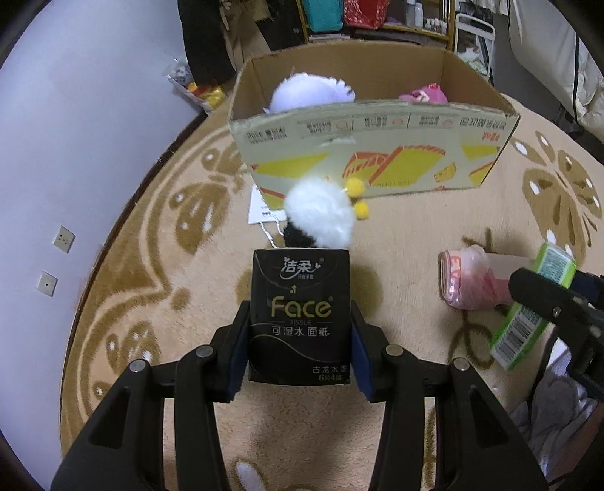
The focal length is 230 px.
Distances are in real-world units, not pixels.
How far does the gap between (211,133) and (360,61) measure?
26.0 cm

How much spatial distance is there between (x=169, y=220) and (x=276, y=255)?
0.22 metres

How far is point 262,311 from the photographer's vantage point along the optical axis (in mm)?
101

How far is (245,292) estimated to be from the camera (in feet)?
0.64

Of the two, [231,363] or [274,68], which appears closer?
[231,363]

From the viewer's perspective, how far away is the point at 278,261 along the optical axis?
0.352ft

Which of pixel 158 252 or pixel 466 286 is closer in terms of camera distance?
pixel 466 286

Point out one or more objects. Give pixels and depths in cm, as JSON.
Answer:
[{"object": "black tissue pack", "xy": [300, 317], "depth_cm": 9.9}]

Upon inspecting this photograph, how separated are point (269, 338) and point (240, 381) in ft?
0.08

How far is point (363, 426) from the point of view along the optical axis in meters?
0.13

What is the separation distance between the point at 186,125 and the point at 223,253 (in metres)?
1.18

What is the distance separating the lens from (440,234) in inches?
7.48

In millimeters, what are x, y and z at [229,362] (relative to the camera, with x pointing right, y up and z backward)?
(-25, -42, -74)

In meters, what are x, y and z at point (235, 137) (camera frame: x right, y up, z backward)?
(-0.042, 0.073, -0.140)

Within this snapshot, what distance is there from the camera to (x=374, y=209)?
212mm

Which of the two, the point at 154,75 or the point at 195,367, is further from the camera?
the point at 154,75

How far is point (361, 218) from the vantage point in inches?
8.04

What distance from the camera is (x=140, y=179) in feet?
2.94
